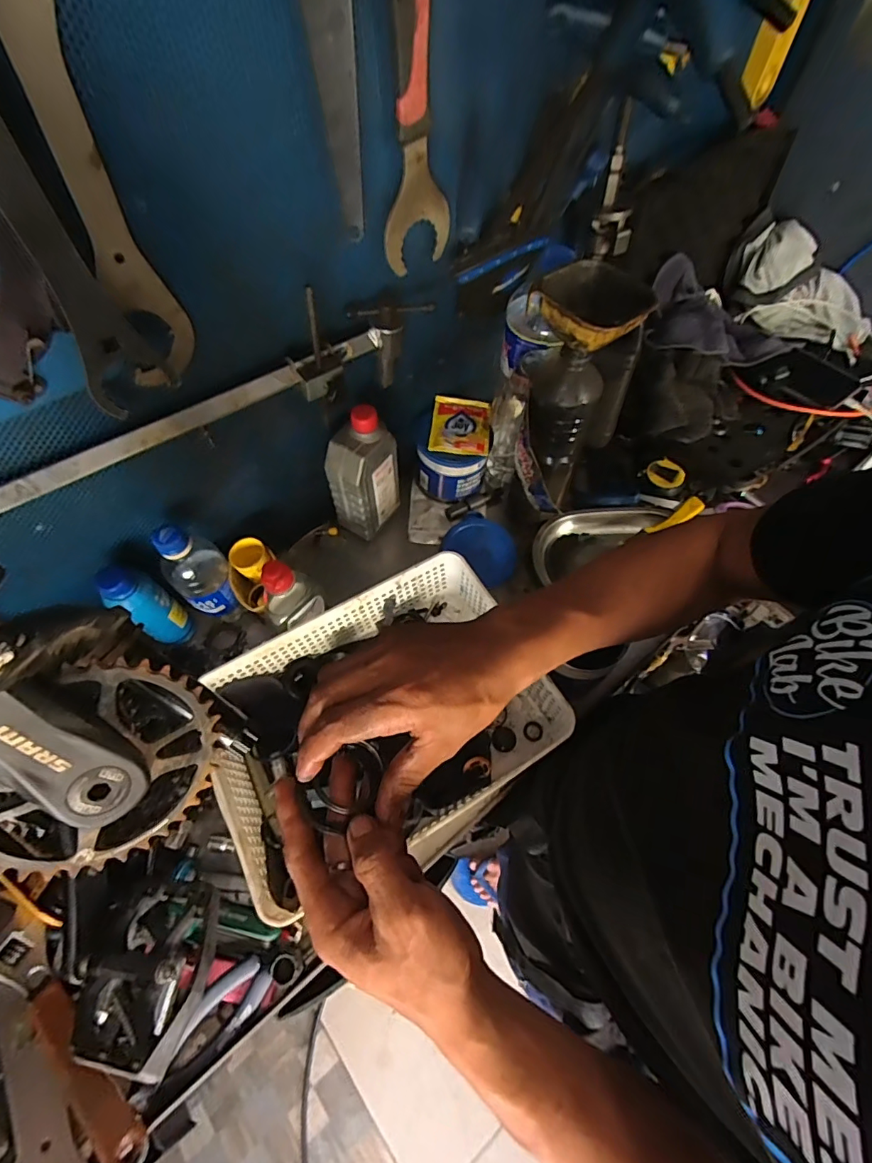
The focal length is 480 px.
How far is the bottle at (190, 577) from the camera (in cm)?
54.3
